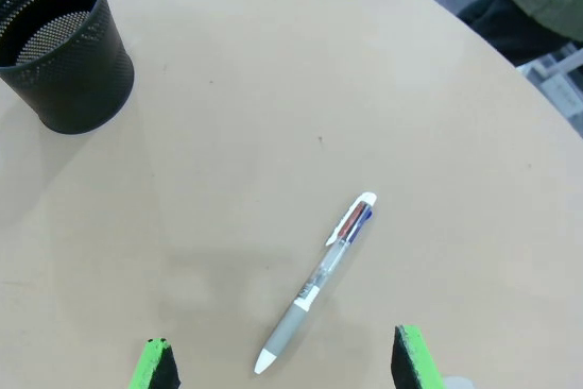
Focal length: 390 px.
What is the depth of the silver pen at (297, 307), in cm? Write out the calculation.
Actual span ≈ 14.2 cm
Endpoints: (255, 373), (372, 193)
Span in the image = √((372 − 255)² + (373 − 193)²) = 215 px
Distance from the camera = focal length × actual span ÷ span in the image = 390 × 14.2 ÷ 215 = 25.8 cm
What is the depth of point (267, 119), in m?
0.26
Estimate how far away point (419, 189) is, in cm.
26.8
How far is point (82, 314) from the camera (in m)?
0.23
